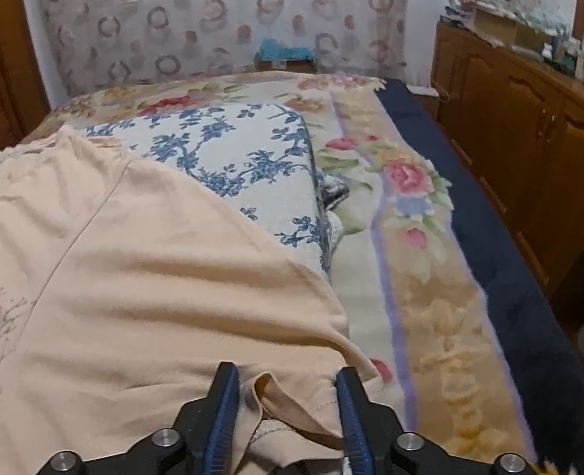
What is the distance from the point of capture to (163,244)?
174 millimetres

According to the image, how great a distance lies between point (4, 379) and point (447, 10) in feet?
7.567

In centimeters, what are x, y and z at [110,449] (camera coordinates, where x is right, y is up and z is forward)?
(-6.7, -7.5, 9.7)

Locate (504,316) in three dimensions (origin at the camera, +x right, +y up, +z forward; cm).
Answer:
(32.7, -11.0, 45.3)

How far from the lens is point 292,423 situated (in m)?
0.103

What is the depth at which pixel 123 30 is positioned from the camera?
165.5 centimetres

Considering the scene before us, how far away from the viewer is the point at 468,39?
4.551 ft

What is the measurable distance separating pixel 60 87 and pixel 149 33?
2.455 ft

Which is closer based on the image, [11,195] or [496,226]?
[11,195]

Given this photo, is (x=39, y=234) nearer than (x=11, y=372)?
No

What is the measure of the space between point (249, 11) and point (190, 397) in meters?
2.076

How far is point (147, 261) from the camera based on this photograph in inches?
6.47

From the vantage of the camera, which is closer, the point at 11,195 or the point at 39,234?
the point at 39,234

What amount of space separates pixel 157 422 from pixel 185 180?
14.8cm

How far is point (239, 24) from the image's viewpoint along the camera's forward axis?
172.4 cm

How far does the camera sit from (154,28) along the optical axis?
1.677 meters

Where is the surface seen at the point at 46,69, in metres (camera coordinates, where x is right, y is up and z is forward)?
(-1.616, 1.198, 1.709)

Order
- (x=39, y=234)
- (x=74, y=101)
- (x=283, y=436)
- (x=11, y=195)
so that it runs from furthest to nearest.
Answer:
(x=74, y=101), (x=11, y=195), (x=39, y=234), (x=283, y=436)

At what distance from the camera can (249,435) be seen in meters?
0.100

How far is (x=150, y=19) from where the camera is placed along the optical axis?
64.53 inches

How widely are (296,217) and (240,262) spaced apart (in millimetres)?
47

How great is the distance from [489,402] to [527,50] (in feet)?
4.687

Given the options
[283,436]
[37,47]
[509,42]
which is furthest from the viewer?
[37,47]
